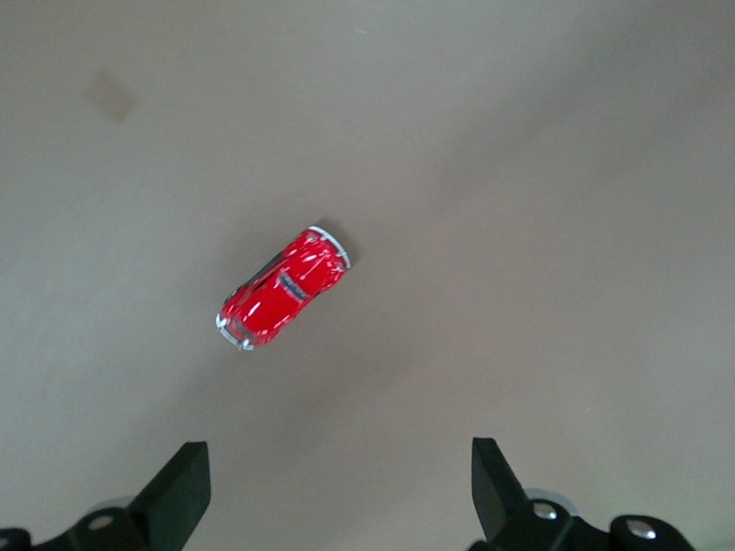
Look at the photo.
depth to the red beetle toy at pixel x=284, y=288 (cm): 32.8
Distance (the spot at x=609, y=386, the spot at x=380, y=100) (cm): 32.7
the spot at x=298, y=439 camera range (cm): 40.6
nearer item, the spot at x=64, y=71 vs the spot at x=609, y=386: spot at x=64, y=71
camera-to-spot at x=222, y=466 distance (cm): 41.0
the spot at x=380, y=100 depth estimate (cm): 31.8
